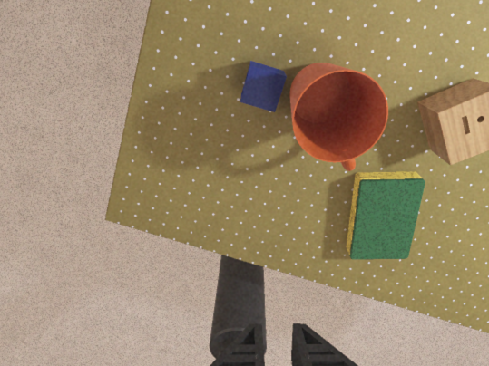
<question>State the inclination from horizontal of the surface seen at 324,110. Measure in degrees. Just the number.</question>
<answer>0</answer>
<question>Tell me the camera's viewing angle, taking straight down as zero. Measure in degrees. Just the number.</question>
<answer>27</answer>
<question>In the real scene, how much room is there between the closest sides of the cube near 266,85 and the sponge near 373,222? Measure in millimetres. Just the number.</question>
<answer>133</answer>
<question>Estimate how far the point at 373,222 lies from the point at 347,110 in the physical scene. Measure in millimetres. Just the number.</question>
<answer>144</answer>
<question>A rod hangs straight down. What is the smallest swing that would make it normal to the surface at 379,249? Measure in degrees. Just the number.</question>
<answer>0</answer>
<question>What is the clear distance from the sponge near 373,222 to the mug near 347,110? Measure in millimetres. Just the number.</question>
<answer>49</answer>
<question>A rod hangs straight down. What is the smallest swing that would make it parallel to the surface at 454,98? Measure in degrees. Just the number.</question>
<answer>0</answer>
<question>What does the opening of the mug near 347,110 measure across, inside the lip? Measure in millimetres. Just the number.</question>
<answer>76</answer>
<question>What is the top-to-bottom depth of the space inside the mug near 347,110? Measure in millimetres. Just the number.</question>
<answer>92</answer>
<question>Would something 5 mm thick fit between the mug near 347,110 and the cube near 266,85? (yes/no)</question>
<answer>Yes.</answer>
